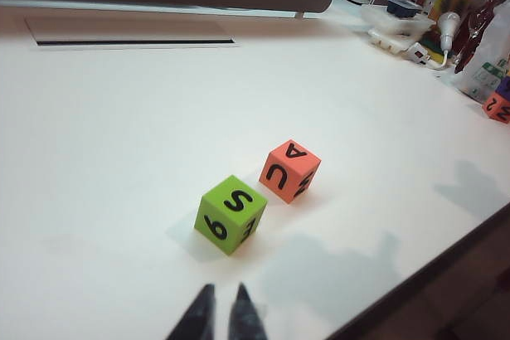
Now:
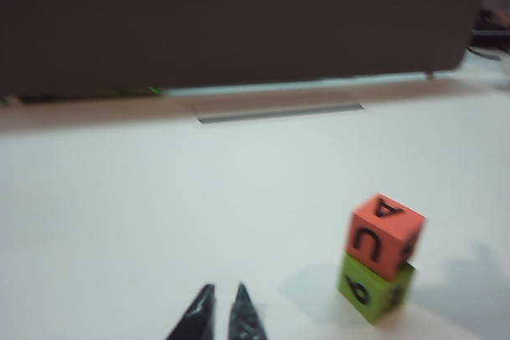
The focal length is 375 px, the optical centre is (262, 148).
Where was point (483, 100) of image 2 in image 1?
[342, 44]
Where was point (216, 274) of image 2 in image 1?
[60, 223]
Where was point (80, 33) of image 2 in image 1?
out of view
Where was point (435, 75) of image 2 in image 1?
[304, 14]
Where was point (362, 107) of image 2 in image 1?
[232, 41]
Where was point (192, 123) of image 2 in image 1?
[27, 46]
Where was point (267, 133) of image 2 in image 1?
[127, 62]
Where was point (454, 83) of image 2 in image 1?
[319, 24]
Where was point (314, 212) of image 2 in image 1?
[177, 151]
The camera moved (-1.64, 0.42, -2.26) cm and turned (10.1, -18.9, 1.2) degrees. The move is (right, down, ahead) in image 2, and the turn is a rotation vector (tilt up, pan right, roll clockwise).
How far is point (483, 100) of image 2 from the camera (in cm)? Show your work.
Match in image 1: (342, 44)
Lens distortion: small
With the camera's turn undone = (342, 44) rotated by (-10.1, 18.9, -1.2) degrees = (479, 101)
Disparity in x = 479 - 483 = -4 px, too small to triangulate
Estimated depth: about 93.7 cm
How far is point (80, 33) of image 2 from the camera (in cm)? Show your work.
Match in image 1: out of view, so can't triangulate
Estimated depth: about 66.1 cm
